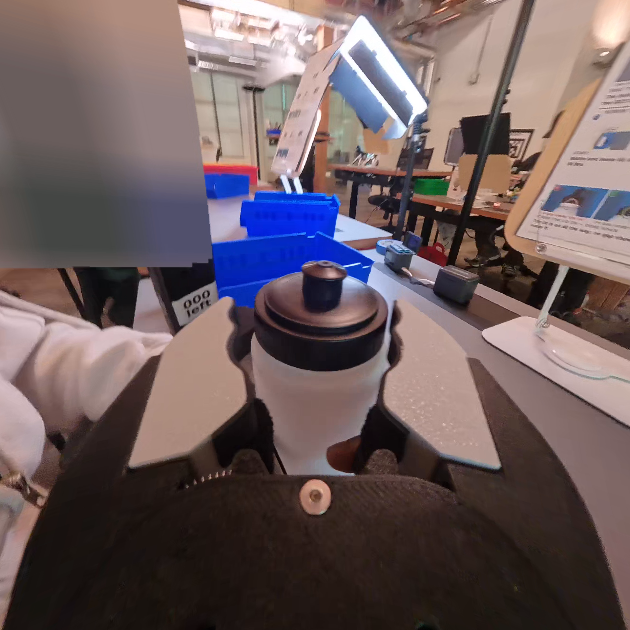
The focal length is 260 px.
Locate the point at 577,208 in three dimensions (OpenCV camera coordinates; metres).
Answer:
(0.363, -0.147, 0.366)

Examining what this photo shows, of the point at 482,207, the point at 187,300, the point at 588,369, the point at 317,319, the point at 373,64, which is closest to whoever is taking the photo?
the point at 317,319

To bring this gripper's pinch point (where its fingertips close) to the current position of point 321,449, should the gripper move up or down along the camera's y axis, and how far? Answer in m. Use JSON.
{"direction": "down", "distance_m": 0.076}

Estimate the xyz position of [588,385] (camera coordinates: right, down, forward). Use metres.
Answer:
(0.386, 0.100, 0.373)

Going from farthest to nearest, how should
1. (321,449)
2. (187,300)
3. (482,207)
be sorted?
(482,207)
(187,300)
(321,449)

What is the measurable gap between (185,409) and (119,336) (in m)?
0.28

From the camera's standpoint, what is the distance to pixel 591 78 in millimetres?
3424

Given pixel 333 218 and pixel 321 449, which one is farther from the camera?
pixel 333 218

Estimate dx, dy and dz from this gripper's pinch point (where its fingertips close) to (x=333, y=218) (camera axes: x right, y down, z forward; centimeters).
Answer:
(5.5, -27.7, 63.3)

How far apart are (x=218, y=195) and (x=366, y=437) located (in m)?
1.50

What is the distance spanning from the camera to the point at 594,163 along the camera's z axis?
0.35m

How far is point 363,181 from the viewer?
267.8 centimetres

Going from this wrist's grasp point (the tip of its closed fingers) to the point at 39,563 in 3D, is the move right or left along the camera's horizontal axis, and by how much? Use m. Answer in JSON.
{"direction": "left", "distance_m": 0.045}

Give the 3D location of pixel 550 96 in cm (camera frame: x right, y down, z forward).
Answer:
(310.4, -287.9, 349.0)

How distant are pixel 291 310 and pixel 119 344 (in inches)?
9.82

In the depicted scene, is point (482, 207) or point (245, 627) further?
point (482, 207)

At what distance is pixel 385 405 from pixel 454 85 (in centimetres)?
629.9

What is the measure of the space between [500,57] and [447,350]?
5.95 metres

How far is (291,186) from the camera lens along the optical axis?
1.24m

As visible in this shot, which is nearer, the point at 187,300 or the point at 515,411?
the point at 515,411

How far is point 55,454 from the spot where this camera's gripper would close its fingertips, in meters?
0.33

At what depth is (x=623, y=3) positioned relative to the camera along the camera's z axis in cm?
307.8

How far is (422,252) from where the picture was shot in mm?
2284

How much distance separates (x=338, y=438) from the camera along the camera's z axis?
133mm

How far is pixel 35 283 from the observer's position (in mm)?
2102

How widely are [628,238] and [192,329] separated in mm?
497

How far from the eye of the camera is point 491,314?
54.0 centimetres
